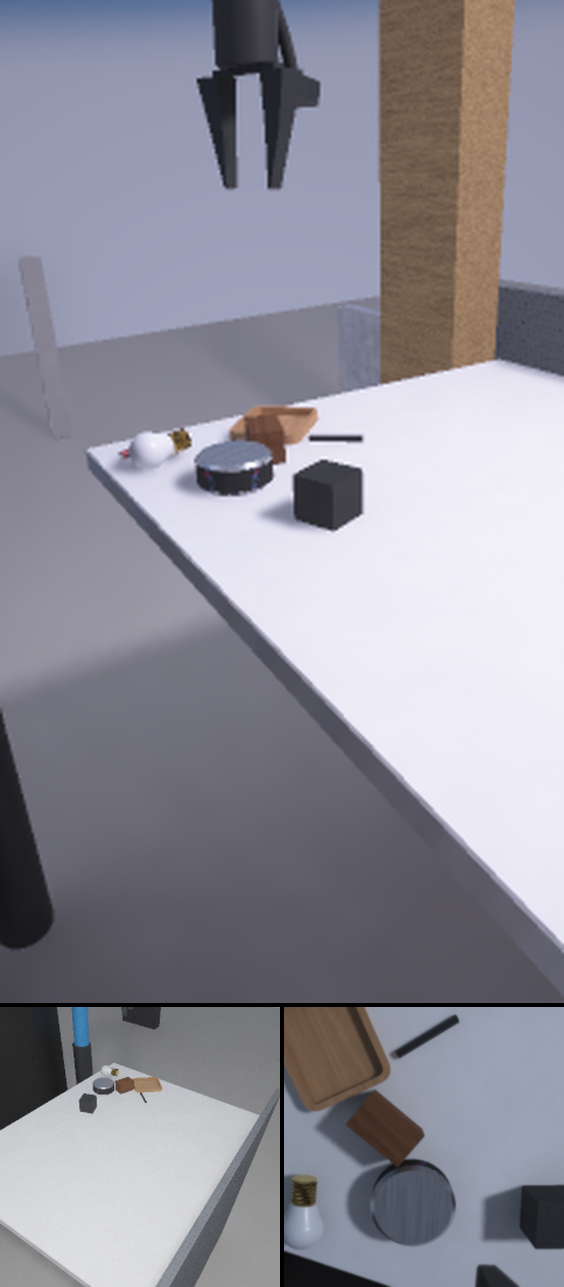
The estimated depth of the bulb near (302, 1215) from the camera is 13.9 inches.
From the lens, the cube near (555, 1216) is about 14.0 inches away.
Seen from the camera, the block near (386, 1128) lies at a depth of 13.2 inches.
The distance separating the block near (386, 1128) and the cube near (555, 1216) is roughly 7.0 inches.
